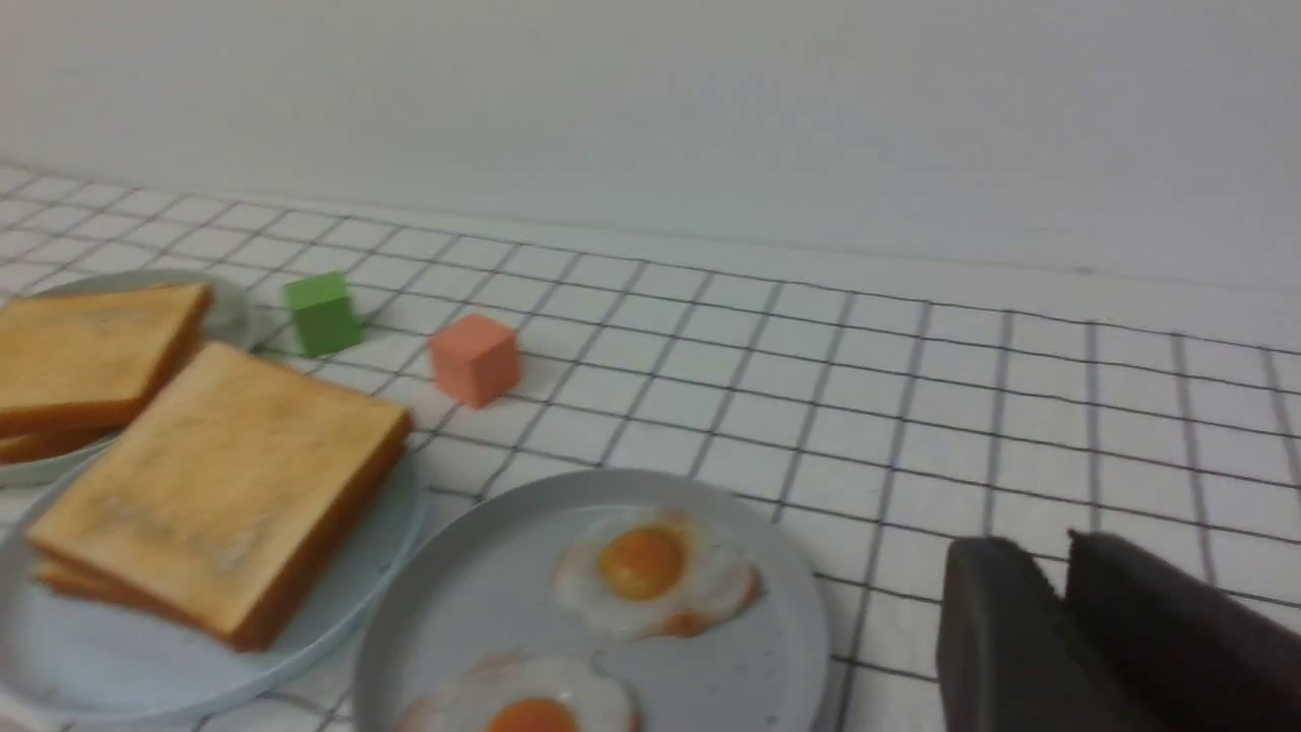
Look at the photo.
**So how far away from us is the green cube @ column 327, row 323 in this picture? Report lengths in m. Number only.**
0.553

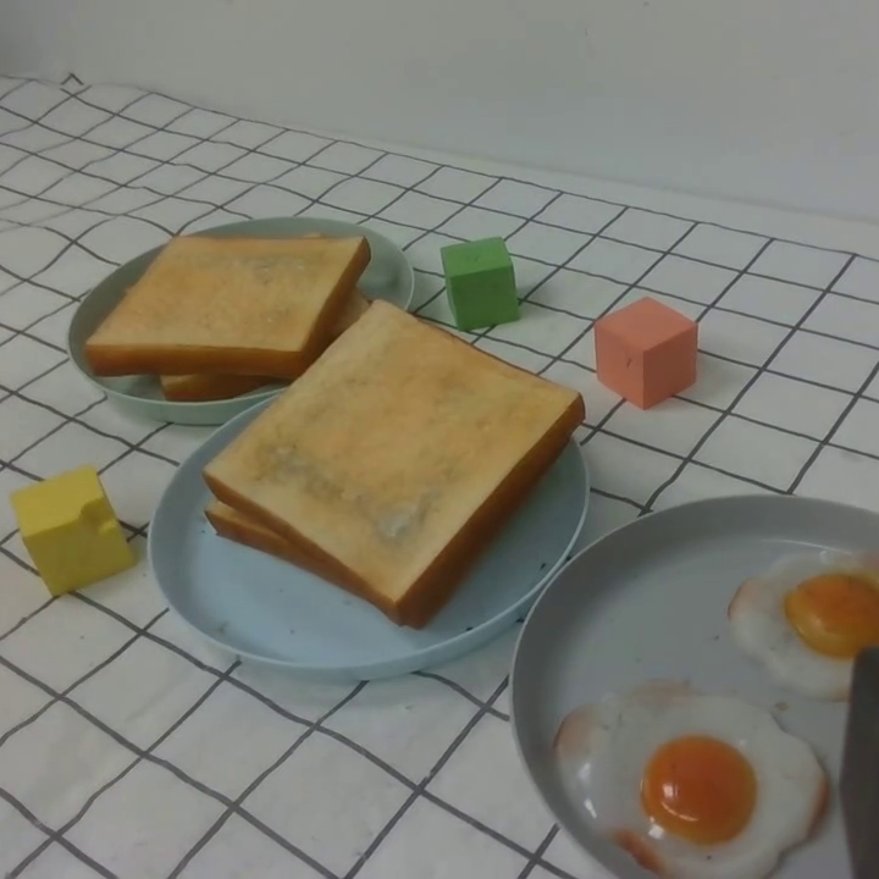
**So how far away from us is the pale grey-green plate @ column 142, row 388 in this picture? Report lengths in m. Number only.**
0.573

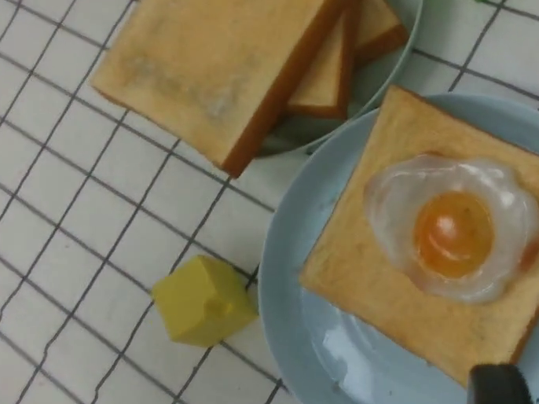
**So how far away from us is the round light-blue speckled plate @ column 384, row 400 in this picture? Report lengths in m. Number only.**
0.356

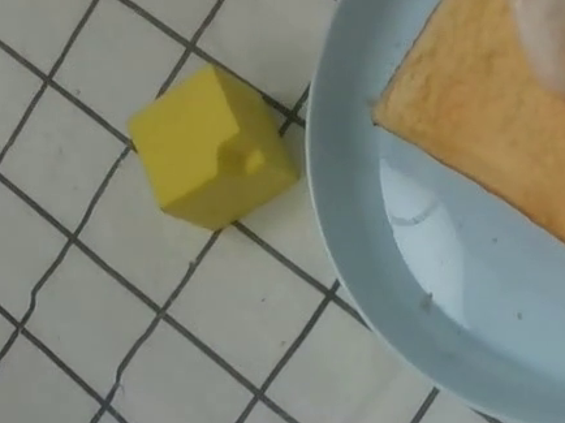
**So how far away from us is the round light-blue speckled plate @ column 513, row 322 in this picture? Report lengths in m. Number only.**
0.350

